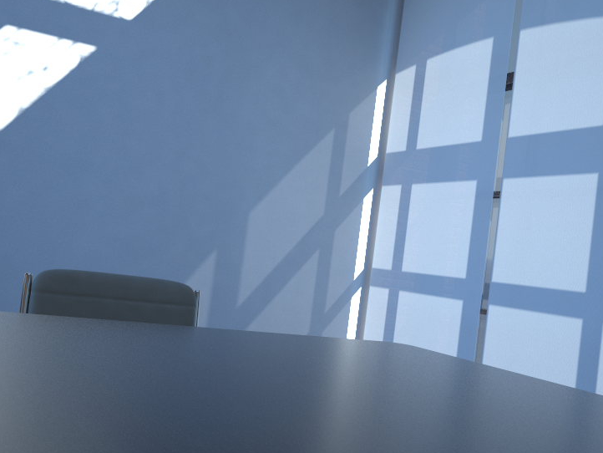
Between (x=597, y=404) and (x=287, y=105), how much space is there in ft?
13.1

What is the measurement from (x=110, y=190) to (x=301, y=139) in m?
1.44

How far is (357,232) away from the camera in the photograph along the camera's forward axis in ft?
18.4

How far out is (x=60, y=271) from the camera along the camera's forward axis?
2.21 m

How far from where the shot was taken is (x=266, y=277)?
5.25 m

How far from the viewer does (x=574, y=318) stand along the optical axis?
385 cm

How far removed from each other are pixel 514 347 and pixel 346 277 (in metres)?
1.66

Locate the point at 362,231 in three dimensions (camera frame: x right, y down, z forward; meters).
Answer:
(0.47, 0.04, 5.63)

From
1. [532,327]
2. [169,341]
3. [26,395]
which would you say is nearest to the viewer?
[26,395]

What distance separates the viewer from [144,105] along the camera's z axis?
4.82m

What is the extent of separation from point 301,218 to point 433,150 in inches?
41.7

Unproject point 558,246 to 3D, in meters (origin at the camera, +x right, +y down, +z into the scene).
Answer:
(1.38, 0.11, 4.00)

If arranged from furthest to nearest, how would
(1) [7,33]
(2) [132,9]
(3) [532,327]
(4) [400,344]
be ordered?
(2) [132,9] > (1) [7,33] > (3) [532,327] > (4) [400,344]

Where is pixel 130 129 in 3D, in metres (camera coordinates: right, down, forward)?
(-1.11, -0.63, 4.78)

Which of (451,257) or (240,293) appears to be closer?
(451,257)

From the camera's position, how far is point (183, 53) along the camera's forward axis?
4.94 meters

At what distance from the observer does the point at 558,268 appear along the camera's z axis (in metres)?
3.99

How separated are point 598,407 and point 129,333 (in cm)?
106

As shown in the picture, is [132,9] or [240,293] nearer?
[132,9]

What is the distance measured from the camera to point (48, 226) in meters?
4.55

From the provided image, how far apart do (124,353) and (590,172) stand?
3117 millimetres

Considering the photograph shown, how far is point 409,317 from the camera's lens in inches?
199

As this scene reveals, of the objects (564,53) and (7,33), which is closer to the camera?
(564,53)
